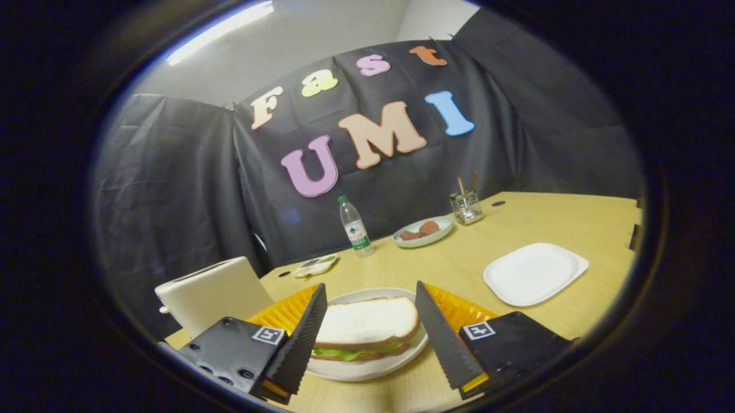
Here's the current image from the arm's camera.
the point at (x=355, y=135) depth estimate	88.7 cm
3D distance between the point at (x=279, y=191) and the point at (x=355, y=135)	55.2 cm
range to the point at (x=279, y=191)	98.0 cm
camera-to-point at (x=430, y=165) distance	86.1 cm
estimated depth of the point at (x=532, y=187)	75.9 cm
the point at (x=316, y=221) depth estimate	96.9 cm
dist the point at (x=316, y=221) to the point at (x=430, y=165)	67.5 cm
